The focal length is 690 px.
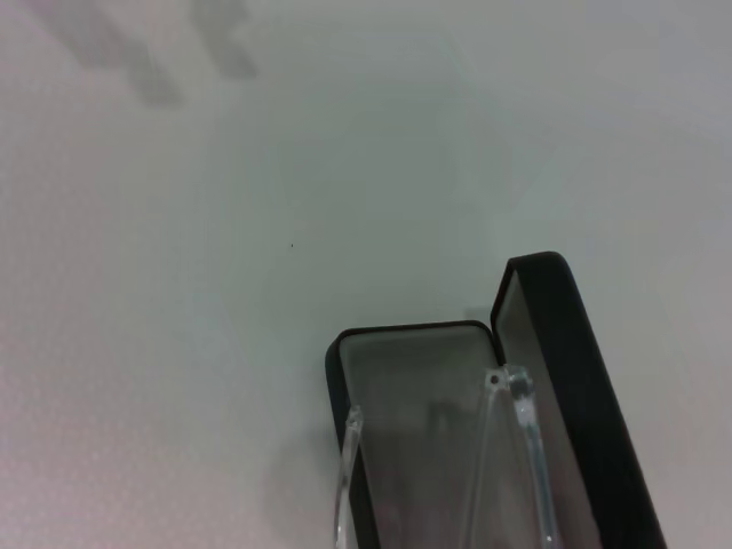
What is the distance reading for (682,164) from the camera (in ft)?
1.22

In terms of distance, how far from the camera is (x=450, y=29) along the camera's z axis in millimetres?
347

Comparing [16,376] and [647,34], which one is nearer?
[16,376]

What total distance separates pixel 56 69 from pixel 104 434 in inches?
5.33

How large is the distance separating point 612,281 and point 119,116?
0.22 metres

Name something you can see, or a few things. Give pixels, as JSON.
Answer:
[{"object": "clear glasses", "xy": [503, 459]}]

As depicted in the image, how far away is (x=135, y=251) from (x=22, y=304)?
3.9 cm

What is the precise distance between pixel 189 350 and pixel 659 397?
0.20 m

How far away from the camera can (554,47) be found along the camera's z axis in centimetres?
37.2

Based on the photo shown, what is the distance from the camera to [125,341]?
230mm

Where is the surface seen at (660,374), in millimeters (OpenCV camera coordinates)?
(125, 43, 305)

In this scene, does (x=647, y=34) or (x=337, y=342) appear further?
(x=647, y=34)

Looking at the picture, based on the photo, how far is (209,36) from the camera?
28.9 cm

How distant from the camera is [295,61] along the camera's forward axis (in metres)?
0.30

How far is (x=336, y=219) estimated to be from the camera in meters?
0.28

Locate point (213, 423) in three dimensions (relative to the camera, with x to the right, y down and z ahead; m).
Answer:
(-0.053, 0.049, 0.229)

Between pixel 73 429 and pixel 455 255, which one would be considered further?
pixel 455 255

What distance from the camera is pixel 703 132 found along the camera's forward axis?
392mm
